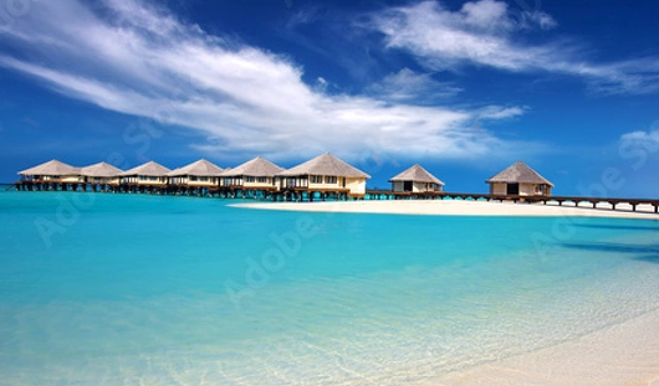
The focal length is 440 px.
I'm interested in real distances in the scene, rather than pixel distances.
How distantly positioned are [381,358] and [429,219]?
72.0 feet

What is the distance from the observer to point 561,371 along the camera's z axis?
4142 mm

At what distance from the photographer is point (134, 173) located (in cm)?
6068

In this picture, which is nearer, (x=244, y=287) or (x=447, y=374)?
(x=447, y=374)

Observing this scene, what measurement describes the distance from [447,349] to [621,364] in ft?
5.47

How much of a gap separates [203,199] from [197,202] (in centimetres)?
838

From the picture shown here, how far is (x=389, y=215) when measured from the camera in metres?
28.1

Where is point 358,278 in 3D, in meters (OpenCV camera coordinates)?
(0.61, 1.79, 9.10)

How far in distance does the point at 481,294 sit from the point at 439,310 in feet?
4.85

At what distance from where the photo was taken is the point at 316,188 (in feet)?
129

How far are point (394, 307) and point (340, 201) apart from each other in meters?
35.0

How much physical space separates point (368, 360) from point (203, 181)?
53153 mm

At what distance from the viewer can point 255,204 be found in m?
37.9

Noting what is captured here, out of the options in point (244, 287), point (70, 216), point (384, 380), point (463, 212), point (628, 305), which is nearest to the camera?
point (384, 380)

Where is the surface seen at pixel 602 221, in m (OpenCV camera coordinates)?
(16.92, 1.78, 27.12)

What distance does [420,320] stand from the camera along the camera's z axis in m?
6.10

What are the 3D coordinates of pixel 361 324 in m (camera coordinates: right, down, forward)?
(0.43, 1.78, 5.92)

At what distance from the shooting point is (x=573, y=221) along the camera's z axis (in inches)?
1046

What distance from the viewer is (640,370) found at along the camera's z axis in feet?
13.3

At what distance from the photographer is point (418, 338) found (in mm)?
5364

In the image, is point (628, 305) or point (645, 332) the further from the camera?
point (628, 305)

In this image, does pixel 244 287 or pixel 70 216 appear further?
pixel 70 216

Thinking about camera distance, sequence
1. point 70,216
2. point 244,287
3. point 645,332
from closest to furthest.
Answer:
1. point 645,332
2. point 244,287
3. point 70,216
